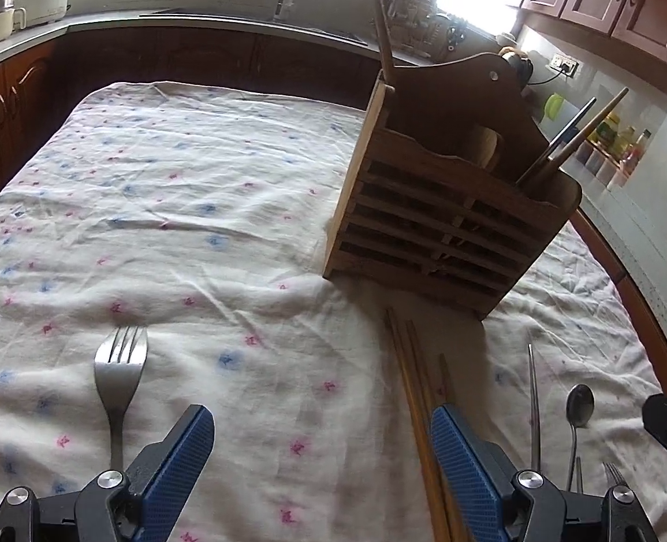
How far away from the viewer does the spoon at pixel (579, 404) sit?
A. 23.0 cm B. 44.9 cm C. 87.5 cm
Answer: A
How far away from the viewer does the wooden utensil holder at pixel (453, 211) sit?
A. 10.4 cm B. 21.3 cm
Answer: B
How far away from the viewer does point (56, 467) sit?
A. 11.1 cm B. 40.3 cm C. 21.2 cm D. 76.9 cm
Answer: A
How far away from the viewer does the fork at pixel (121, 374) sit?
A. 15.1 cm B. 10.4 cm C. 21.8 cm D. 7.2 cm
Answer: A
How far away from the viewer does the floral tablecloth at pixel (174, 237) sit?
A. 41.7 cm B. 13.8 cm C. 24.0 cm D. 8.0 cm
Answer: C
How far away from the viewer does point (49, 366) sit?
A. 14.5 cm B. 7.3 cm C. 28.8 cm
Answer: A
